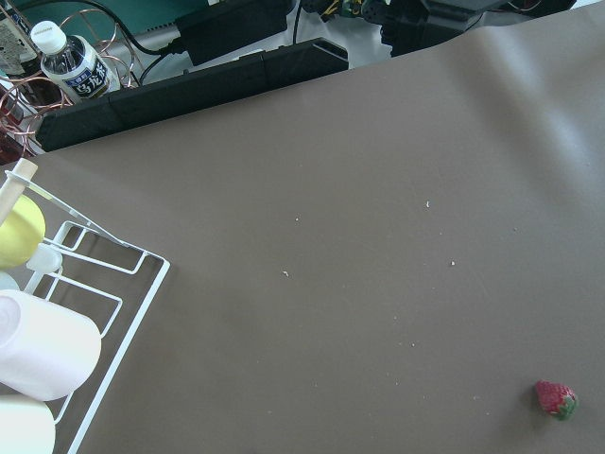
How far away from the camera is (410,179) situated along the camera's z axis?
0.501m

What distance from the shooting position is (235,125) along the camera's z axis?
537 millimetres

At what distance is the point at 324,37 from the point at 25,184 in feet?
1.692

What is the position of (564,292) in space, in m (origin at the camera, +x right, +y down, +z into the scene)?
(0.268, 0.065, 0.450)

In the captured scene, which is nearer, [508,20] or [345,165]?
[345,165]

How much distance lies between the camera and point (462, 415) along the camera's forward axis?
416 millimetres

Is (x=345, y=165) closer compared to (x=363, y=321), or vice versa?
(x=363, y=321)

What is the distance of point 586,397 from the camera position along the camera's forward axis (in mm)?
415

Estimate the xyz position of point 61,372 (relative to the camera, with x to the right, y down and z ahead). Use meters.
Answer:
(-0.185, 0.110, 0.337)

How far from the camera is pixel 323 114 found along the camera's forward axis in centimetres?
53.5

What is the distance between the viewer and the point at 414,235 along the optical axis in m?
0.478

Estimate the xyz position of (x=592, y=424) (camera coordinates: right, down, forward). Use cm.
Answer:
(27.0, 18.2, 40.8)

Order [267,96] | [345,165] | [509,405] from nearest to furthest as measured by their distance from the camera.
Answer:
[509,405], [345,165], [267,96]

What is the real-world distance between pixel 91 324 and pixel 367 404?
26.3 centimetres

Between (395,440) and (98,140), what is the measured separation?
473 millimetres

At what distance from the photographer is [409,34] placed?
23.61 inches

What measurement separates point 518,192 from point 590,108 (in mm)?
148

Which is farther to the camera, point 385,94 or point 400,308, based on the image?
point 385,94

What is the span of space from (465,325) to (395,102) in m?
0.273

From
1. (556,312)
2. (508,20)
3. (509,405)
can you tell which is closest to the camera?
(509,405)

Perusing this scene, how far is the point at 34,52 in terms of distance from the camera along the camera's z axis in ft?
1.733

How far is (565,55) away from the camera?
547 millimetres

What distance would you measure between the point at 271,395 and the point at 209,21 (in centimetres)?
51.9
